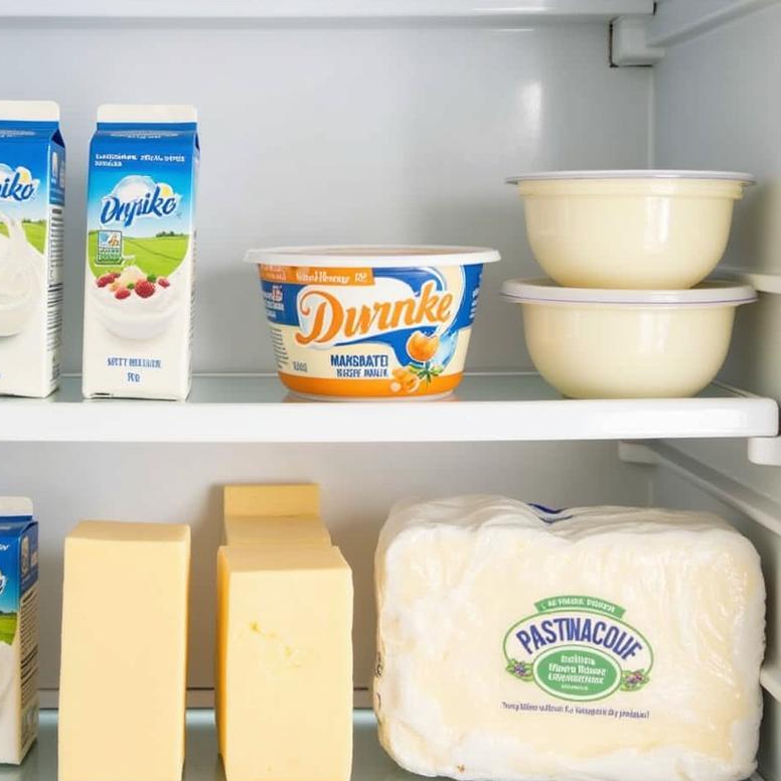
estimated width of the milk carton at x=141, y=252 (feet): 0.2
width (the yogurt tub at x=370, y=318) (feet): 0.5
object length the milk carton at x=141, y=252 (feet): 0.6
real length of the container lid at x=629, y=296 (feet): 0.6
